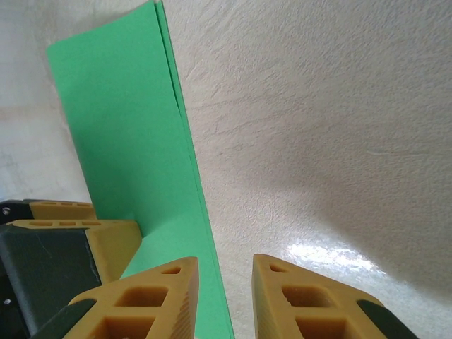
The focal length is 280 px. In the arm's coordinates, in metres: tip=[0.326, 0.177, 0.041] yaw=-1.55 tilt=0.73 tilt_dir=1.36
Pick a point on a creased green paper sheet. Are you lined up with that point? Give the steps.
Creased green paper sheet: at (115, 73)
Where the gripper would land if lowered straight down: (275, 231)
Gap right in the picture ≈ -0.105 m
Gap up in the picture ≈ 0.064 m
Picture right, in the arm's axes = (cos(yaw), sin(yaw)) = (cos(-1.55), sin(-1.55)) = (0.021, -1.000)
Picture up, in the arm's axes = (-sin(yaw), cos(yaw)) = (1.000, 0.021)
Move = gap right · picture right + gap up · picture up = -0.105 · (0.021, -1.000) + 0.064 · (1.000, 0.021) = (0.062, 0.106) m
New position = tip + move = (0.326, 0.177) + (0.062, 0.106) = (0.388, 0.283) m
Length of the move = √(0.062² + 0.106²) = 0.123 m
Lined up (within 0.02 m)? 0.123 ≥ 0.02, so no
